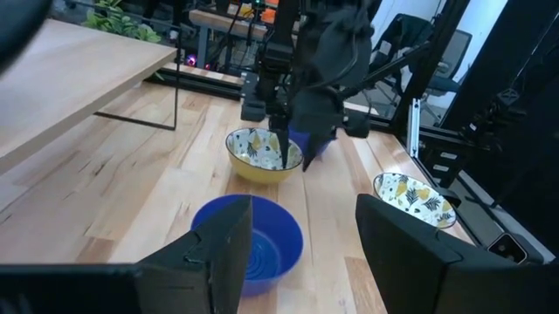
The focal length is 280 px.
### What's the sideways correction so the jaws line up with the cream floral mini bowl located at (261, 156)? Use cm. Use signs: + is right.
-5

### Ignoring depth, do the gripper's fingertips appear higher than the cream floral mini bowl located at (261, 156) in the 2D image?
no

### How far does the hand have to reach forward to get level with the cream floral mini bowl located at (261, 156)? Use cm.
37

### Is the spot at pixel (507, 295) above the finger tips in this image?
no

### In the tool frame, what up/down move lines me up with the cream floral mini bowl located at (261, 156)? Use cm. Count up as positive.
-11

